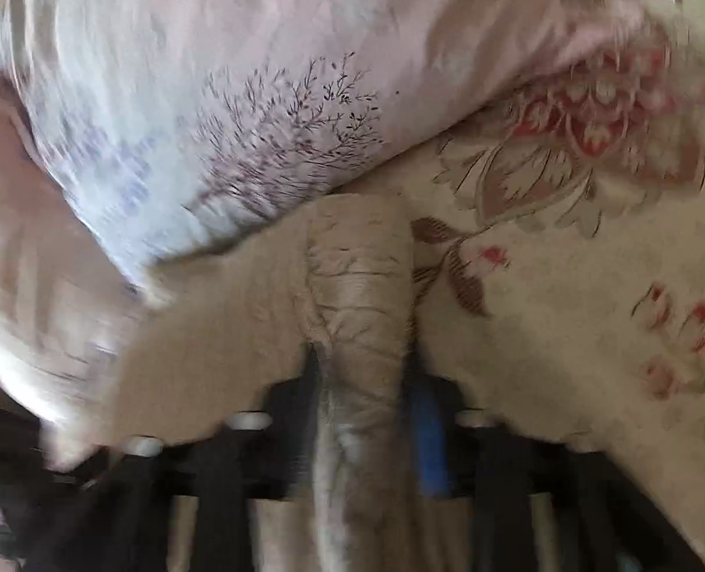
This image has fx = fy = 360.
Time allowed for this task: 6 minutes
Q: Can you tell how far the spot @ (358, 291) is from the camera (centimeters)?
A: 13.0
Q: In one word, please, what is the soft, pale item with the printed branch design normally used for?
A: Sleeping
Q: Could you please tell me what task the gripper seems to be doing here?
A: Handling or folding beige fabric
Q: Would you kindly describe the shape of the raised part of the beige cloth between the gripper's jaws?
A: It is a long, narrow ridge with a rounded end.
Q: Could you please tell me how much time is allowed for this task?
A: 6 minutes
